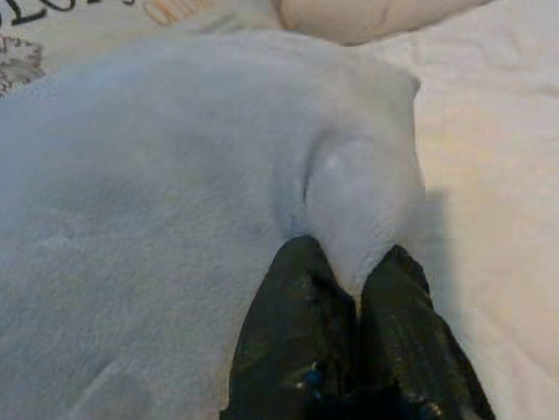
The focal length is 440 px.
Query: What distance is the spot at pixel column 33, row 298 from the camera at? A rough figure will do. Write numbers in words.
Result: ninety millimetres
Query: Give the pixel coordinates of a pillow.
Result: column 172, row 199
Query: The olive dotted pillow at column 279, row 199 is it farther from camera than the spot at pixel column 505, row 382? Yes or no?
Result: not in view
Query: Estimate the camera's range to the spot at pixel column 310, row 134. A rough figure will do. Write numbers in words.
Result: one hundred fourteen millimetres
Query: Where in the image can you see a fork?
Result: not in this picture
